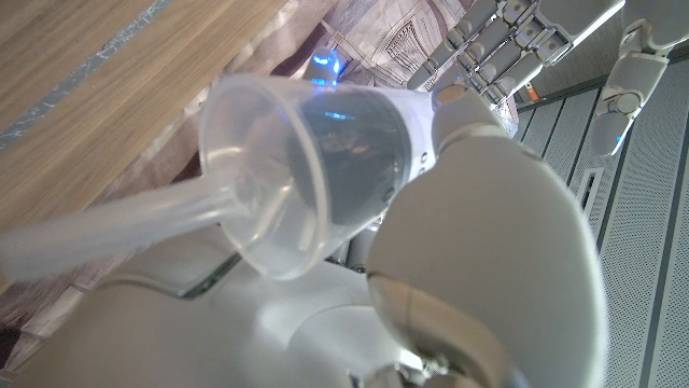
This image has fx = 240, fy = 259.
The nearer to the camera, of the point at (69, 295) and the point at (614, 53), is the point at (69, 295).
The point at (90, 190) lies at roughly 15.8in from the camera.
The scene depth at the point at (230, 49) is 19.5in.
